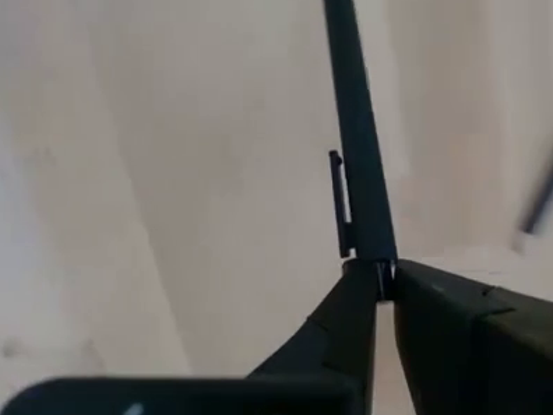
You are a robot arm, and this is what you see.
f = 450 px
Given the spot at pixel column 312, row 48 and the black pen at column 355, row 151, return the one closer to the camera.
the black pen at column 355, row 151
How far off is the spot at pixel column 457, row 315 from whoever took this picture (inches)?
about 2.5 in
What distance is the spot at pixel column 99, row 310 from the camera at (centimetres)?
about 25.5 cm
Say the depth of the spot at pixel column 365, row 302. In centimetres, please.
about 7.9 cm
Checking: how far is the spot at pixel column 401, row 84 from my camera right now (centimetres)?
about 21.9 cm
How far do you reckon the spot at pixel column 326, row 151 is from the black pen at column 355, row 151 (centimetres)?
about 13.0 cm
